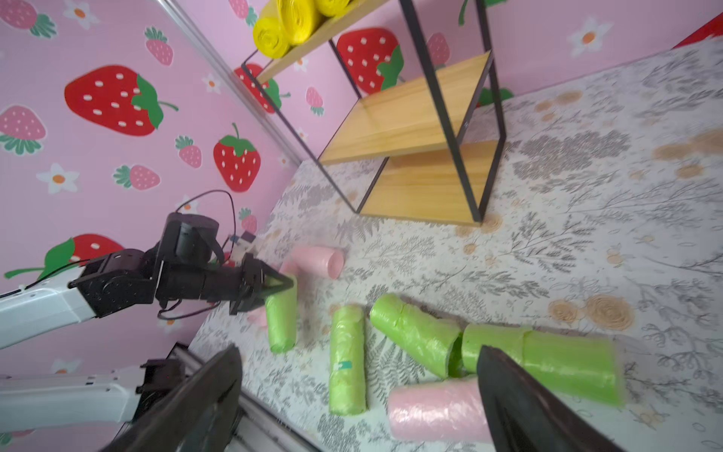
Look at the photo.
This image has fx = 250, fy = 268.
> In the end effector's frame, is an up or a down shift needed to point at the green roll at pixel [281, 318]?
down
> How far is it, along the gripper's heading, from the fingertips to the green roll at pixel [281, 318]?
263 millimetres
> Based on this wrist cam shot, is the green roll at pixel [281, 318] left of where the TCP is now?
yes
